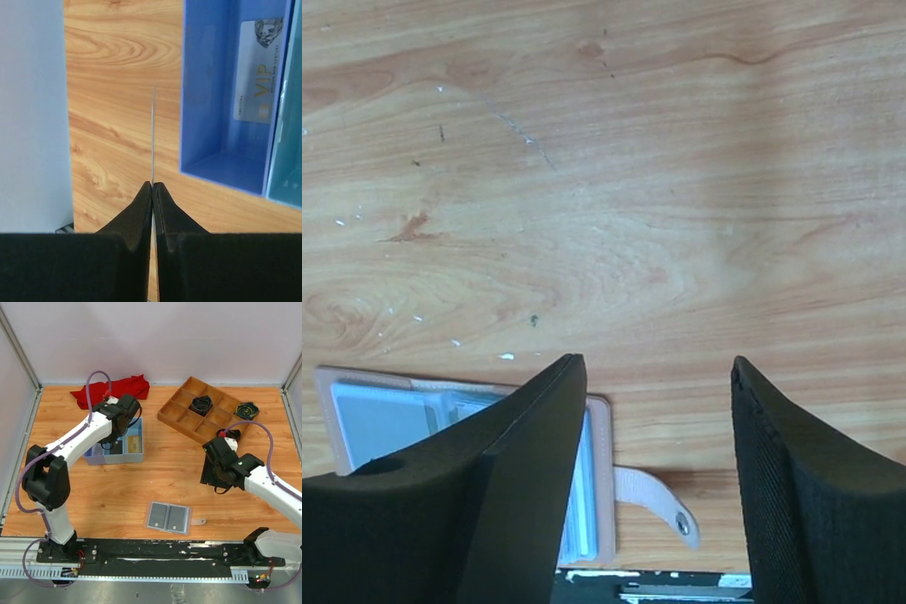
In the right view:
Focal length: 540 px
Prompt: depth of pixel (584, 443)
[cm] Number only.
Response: 26

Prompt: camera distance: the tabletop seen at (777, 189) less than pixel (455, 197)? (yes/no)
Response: yes

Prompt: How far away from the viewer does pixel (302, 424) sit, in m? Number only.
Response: 0.32

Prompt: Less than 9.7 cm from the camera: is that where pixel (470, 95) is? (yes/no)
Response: no

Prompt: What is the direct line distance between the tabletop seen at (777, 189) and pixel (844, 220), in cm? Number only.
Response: 3

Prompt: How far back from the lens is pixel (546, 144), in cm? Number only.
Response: 22

